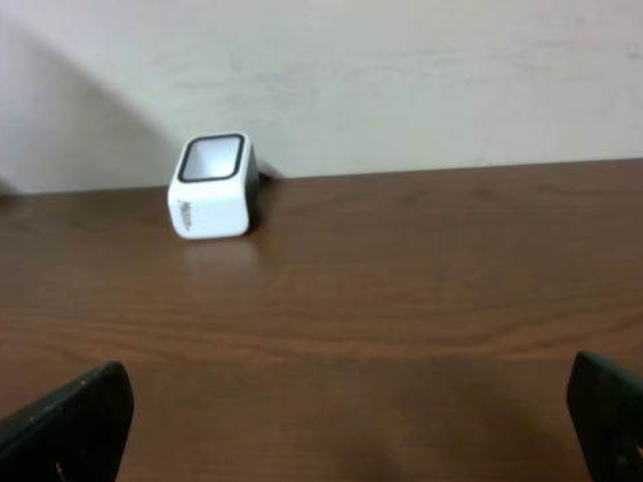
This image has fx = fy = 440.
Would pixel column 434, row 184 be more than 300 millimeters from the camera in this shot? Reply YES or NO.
YES
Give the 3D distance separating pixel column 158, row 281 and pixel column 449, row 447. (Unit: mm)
315 millimeters
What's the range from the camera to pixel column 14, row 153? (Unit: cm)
66.2 centimeters
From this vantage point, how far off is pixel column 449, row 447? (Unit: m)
0.250 meters
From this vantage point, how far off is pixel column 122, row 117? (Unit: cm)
60.7 centimeters
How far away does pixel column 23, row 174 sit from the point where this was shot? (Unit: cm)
68.0 centimeters
